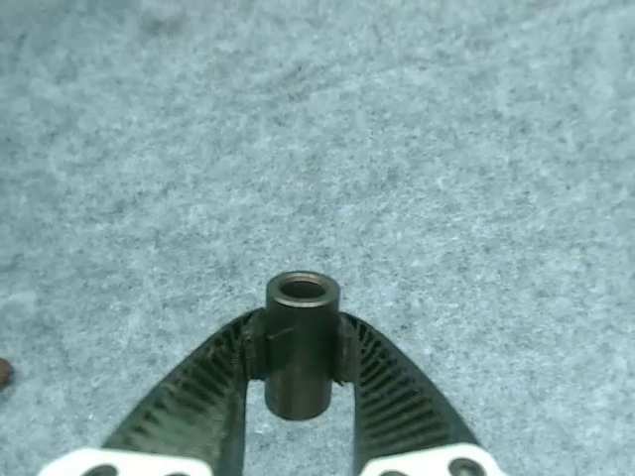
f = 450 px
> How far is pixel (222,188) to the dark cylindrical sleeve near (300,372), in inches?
Somewhere around 3.2 in.
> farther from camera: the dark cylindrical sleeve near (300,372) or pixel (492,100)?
Pixel (492,100) is farther.
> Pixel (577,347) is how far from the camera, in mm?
Looks like 166 mm.
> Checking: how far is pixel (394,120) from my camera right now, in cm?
Close to 16.7 cm.
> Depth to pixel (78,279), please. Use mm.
Estimated at 166 mm.
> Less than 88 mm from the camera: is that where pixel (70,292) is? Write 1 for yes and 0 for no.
0
